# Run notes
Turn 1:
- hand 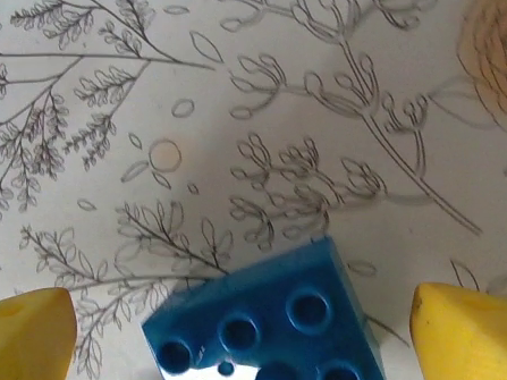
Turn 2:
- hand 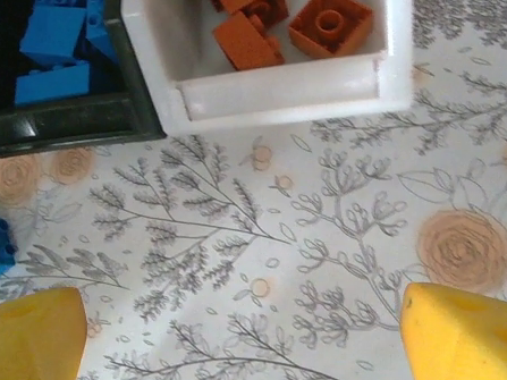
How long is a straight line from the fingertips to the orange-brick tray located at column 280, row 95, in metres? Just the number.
0.128
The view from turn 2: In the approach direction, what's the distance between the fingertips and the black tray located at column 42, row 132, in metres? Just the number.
0.151
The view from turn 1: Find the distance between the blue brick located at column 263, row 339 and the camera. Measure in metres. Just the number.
0.095
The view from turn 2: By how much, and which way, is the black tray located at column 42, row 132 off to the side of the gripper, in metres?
left: 0.107
